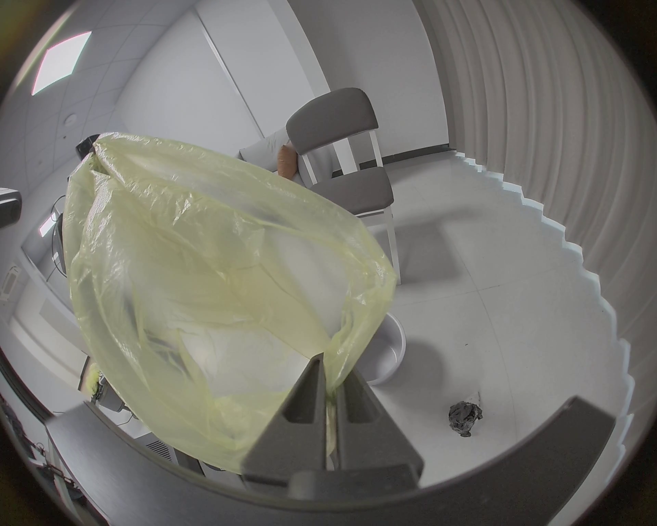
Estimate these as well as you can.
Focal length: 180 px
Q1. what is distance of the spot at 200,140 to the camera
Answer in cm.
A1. 170.5 cm

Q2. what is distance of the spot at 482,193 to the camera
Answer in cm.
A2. 95.7 cm

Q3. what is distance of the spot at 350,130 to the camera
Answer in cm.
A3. 63.5 cm

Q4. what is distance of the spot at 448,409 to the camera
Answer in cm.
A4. 39.4 cm

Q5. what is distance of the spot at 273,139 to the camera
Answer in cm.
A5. 150.8 cm

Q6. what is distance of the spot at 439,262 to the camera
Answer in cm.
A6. 77.2 cm

